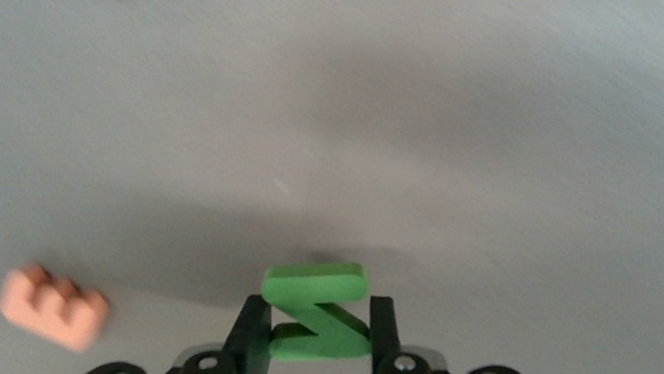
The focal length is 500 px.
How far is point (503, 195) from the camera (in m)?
0.17
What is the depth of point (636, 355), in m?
0.19
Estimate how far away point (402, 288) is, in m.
0.18
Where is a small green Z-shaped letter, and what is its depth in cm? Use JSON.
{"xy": [316, 313], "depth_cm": 15.1}
